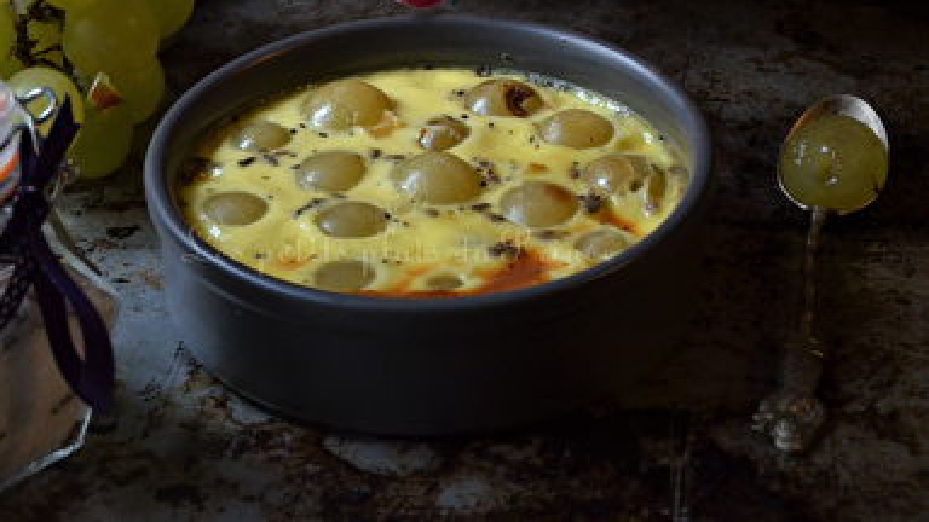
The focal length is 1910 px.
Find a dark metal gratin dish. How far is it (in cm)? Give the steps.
Position in the image: (446, 332)
Edges: (165, 264), (697, 250)
Span in pixels = √((697 − 165)² + (264 − 250)²) = 532 px
True span ≈ 12.7 cm
Depth = focal length × true span / span in pixels = 1910 × 12.7 / 532 = 45.6 cm
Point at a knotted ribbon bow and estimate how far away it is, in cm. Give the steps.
Position in the image: (42, 271)
Edges: (22, 131), (97, 412)
Span in pixels = √((97 − 22)² + (412 − 131)²) = 291 px
True span ≈ 6.6 cm
Depth = focal length × true span / span in pixels = 1910 × 6.6 / 291 = 43.3 cm
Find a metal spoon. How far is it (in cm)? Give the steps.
Position in the image: (801, 344)
Edges: (787, 450), (845, 95)
Span in pixels = √((845 − 787)² + (450 − 95)²) = 360 px
True span ≈ 8.7 cm
Depth = focal length × true span / span in pixels = 1910 × 8.7 / 360 = 46.2 cm
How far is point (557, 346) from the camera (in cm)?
44.8
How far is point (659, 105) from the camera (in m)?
0.522
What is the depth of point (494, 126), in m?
0.536
